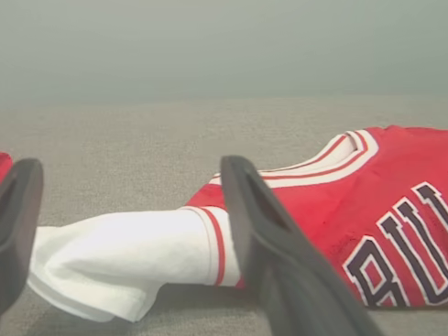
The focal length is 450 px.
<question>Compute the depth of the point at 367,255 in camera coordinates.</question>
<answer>It's roughly 279 millimetres from the lens.</answer>
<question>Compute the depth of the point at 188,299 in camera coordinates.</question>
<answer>It's roughly 283 millimetres from the lens.</answer>
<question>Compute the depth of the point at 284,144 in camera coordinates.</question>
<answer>It's roughly 450 millimetres from the lens.</answer>
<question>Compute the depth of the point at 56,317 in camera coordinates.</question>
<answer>It's roughly 263 millimetres from the lens.</answer>
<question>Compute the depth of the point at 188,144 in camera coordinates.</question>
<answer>It's roughly 443 millimetres from the lens.</answer>
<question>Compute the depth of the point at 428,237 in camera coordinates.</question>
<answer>It's roughly 289 millimetres from the lens.</answer>
